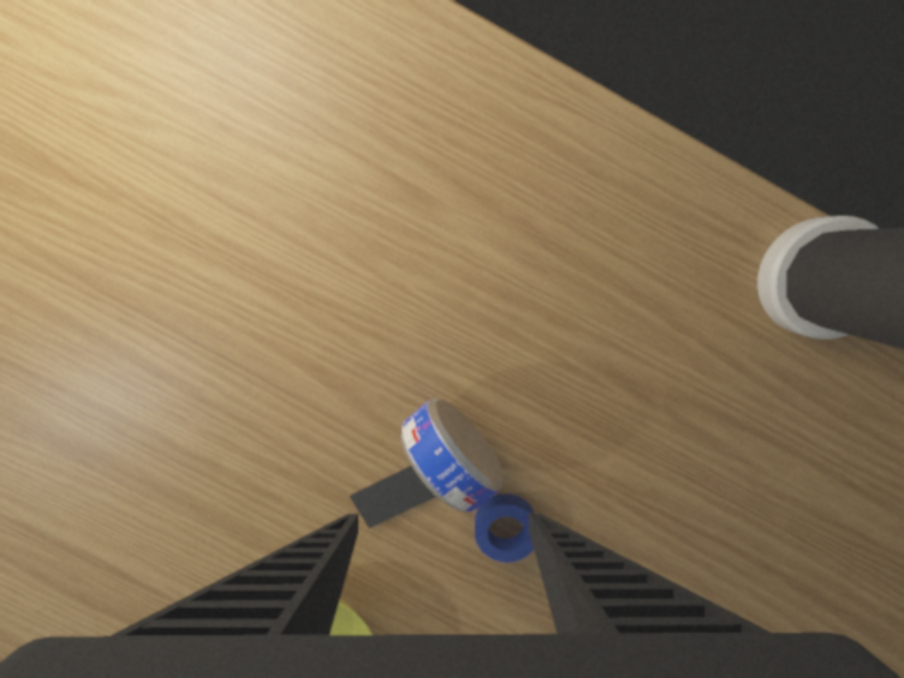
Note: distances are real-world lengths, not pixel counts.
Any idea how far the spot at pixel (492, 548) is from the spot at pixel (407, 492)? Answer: 3.4 inches
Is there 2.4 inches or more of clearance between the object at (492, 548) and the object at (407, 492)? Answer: no
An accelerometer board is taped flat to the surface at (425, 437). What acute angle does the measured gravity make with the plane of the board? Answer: 44°
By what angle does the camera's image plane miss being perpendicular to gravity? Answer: 12°
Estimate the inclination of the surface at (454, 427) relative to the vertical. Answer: 0°
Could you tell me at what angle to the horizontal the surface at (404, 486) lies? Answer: 0°
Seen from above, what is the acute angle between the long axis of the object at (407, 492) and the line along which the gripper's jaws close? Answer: 29°
